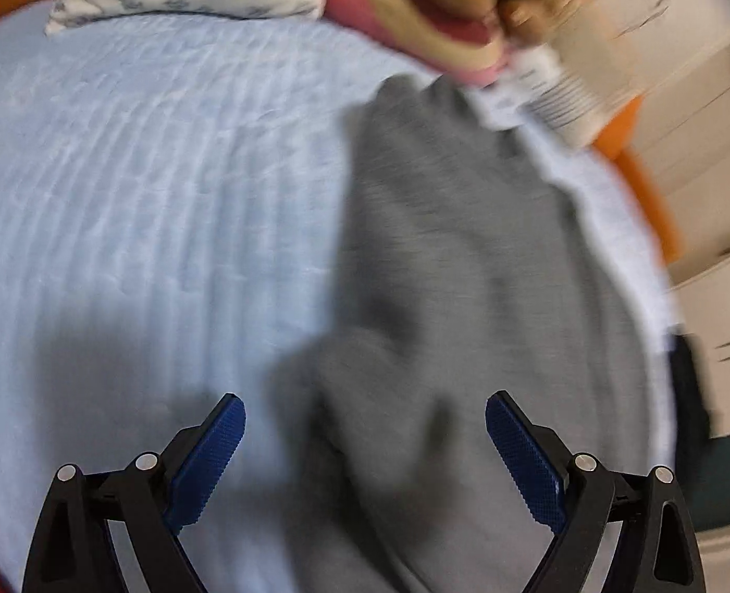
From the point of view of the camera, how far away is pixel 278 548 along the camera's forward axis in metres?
0.100

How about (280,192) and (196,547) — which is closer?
(196,547)

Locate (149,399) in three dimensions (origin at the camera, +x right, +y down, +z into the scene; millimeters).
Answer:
(-88, 41, 105)

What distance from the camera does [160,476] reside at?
0.188 feet

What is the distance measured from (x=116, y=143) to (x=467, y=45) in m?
0.450

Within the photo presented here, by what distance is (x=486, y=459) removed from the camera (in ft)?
0.441

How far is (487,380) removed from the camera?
15.5 centimetres

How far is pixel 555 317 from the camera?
0.211m

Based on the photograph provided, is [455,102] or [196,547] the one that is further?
[455,102]

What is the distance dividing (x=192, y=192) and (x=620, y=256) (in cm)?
63.0

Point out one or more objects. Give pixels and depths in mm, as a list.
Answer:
- garment [463, 262]: 177 mm

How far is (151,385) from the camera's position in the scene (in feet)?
0.352

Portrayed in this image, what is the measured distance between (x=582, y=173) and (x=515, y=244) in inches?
21.72

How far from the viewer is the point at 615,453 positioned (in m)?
0.195

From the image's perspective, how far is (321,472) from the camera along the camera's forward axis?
0.123 metres

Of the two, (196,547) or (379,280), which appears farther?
(379,280)

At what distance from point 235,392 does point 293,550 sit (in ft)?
0.243

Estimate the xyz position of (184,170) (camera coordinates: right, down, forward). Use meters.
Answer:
(-0.101, -0.071, 0.149)
